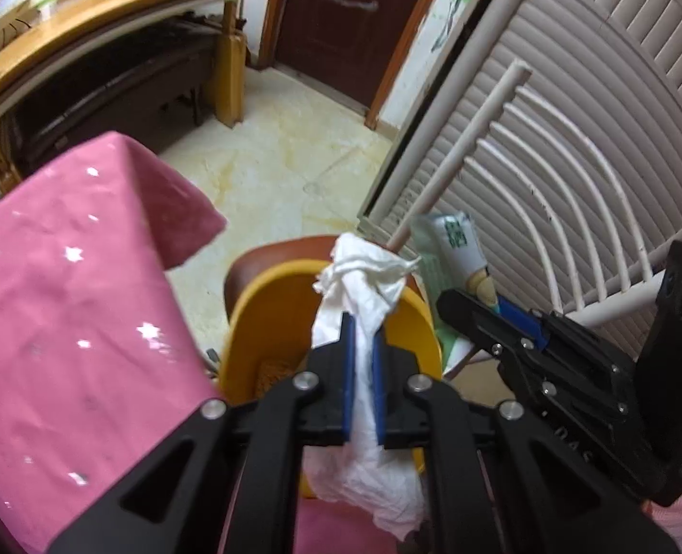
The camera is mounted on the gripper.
Question: how far between the spot at (189,129) and the spot at (251,223)
Options: 63.7 cm | 35.8 cm
Answer: 63.7 cm

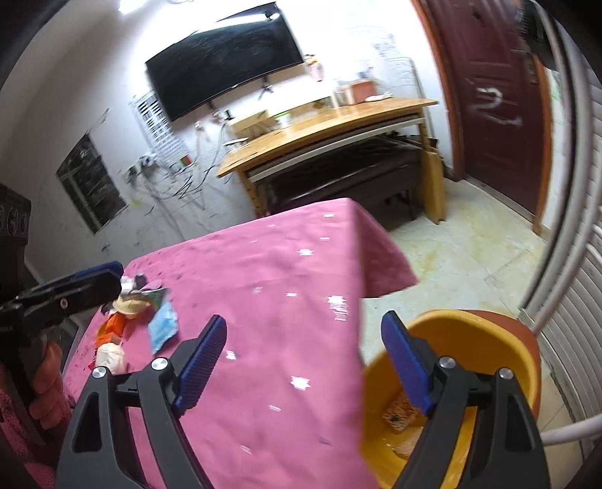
Question: how far between the spot at (113,193) and the spot at (278,258)
Options: 194.6 cm | 317.0 cm | 516.4 cm | 841.2 cm
Answer: 194.6 cm

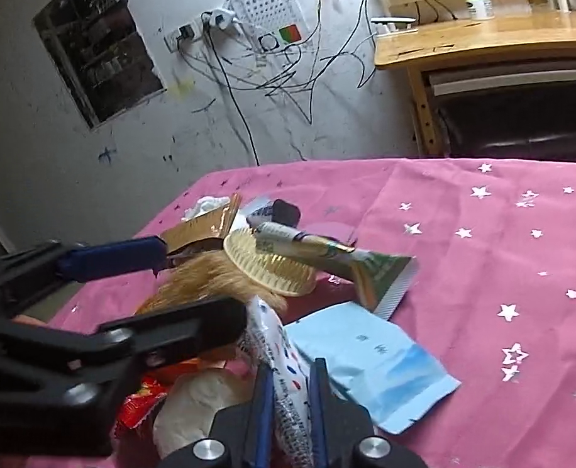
Question: how far between the spot at (522,102) and the spot at (230,446)
Options: 130.1 cm | 189.9 cm
Answer: 130.1 cm

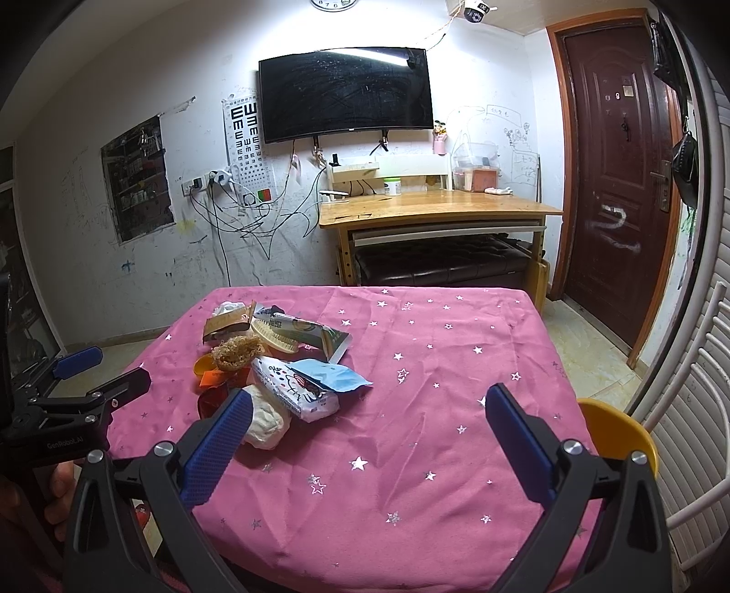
Question: how far between the spot at (305,522) and the spot at (607,276)
Options: 113.5 cm | 194.0 cm
Answer: 194.0 cm

